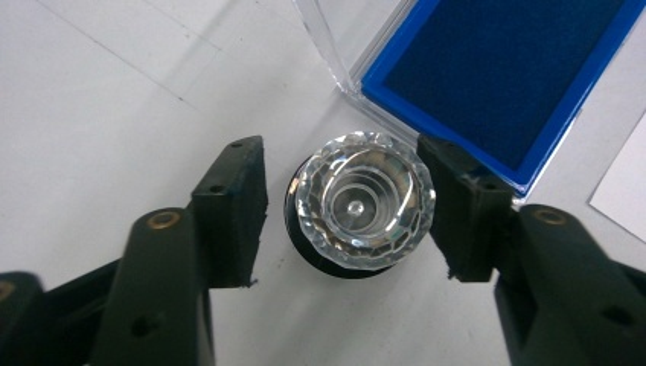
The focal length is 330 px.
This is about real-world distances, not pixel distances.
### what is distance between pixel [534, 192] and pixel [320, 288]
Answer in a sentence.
In the real scene, pixel [534, 192] and pixel [320, 288] are separated by 10.5 centimetres, point to point.

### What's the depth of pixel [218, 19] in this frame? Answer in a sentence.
The photo places pixel [218, 19] at a depth of 15.9 centimetres.

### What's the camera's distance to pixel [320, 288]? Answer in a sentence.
The distance from the camera to pixel [320, 288] is 14.4 centimetres.

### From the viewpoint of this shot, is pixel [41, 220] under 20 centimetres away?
yes

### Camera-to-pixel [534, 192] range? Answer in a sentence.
The depth at pixel [534, 192] is 14.8 centimetres.

